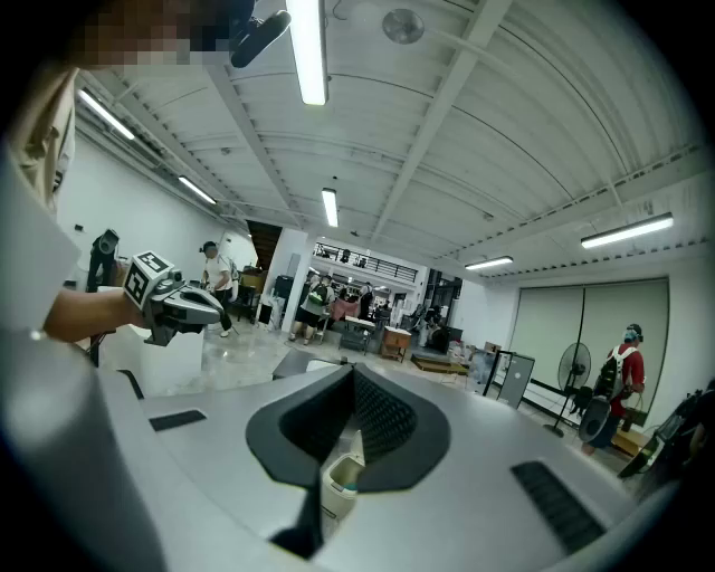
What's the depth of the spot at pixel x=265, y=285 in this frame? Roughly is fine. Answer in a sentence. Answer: Its depth is about 4.2 m.
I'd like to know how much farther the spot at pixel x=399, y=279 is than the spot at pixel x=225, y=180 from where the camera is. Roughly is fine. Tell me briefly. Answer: Something like 2.7 m.
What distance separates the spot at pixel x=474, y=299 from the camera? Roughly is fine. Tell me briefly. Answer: Approximately 4.8 m.
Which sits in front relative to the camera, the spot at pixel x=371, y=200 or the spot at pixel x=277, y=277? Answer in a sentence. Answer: The spot at pixel x=371, y=200 is nearer the lens.
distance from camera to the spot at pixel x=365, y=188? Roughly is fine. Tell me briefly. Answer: About 2.3 m from the camera.
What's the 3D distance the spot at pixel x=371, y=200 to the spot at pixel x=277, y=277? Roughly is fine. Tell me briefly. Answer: About 3.3 m apart.
